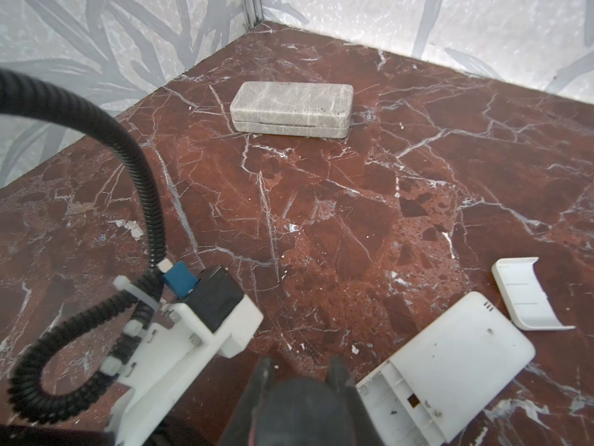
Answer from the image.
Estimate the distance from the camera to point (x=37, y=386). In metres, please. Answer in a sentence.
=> I'd estimate 0.11 metres.
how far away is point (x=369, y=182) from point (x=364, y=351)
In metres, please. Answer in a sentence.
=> That's roughly 0.17 metres.
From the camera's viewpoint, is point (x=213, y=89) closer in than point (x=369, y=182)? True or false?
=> False.
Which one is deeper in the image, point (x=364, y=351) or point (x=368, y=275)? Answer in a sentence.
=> I'd go with point (x=368, y=275).
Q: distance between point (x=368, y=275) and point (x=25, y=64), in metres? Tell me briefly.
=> Just about 0.56 metres.
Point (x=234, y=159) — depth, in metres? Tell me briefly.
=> Approximately 0.33 metres.
